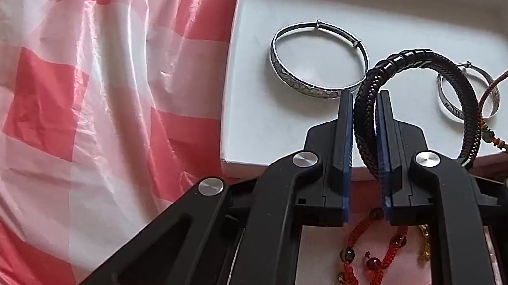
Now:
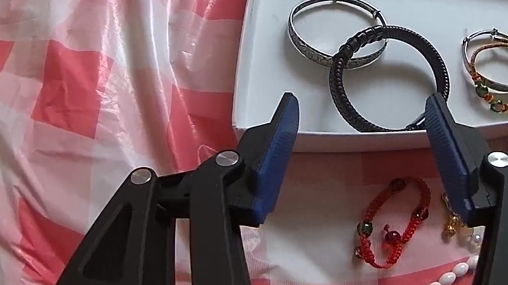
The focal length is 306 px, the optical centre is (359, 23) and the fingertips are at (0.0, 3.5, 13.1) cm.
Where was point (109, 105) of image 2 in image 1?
[85, 126]
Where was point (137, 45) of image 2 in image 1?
[114, 61]
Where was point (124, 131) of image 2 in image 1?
[102, 155]
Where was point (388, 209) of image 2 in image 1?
[368, 237]
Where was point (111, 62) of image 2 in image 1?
[87, 79]
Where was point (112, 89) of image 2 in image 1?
[88, 108]
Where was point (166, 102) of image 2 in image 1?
[145, 125]
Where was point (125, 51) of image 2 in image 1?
[101, 67]
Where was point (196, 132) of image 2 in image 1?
[176, 158]
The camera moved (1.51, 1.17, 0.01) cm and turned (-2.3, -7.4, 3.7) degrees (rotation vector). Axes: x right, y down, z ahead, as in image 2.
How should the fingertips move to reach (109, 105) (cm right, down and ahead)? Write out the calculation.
Same point in image 1: (85, 126)
Lens distortion: too large to triangulate
Depth ≈ 12.4 cm
Right of the camera ≈ -14.1 cm
Down from the camera ≈ 4.6 cm
Offset = (right, down, depth) − fingertips = (-14.1, 4.6, 12.4) − (0.0, 3.5, 13.1) = (-14.1, 1.1, -0.7) cm
Is that point where the fingertips would close? no
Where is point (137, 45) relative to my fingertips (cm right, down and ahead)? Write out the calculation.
Same point in image 1: (114, 61)
Lens distortion: too large to triangulate
Depth ≈ 15.6 cm
Right of the camera ≈ -14.1 cm
Down from the camera ≈ 1.4 cm
Offset = (right, down, depth) − fingertips = (-14.1, 1.4, 15.6) − (0.0, 3.5, 13.1) = (-14.1, -2.1, 2.5) cm
Is that point where the fingertips would close? no
